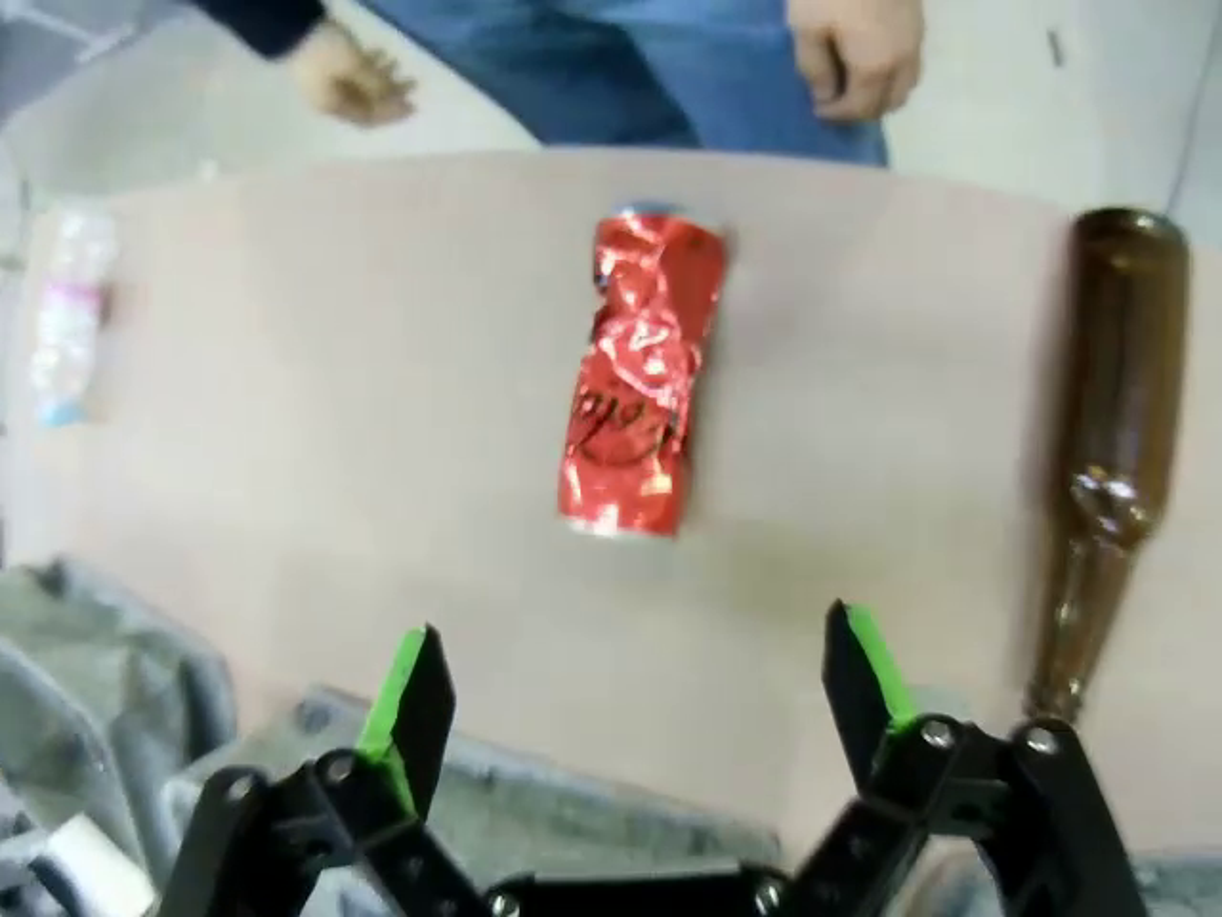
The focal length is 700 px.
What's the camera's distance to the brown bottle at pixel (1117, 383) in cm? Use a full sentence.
The brown bottle at pixel (1117, 383) appears at a camera distance of 17.4 centimetres.
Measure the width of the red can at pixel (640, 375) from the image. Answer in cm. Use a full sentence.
The red can at pixel (640, 375) is roughly 3.7 centimetres across.
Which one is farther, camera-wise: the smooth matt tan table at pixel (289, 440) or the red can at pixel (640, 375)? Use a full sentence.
From the camera's viewpoint, the farther of the smooth matt tan table at pixel (289, 440) and the red can at pixel (640, 375) is the smooth matt tan table.
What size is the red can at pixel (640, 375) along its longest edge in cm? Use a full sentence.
The actual length of the red can at pixel (640, 375) is close to 10.5 centimetres.
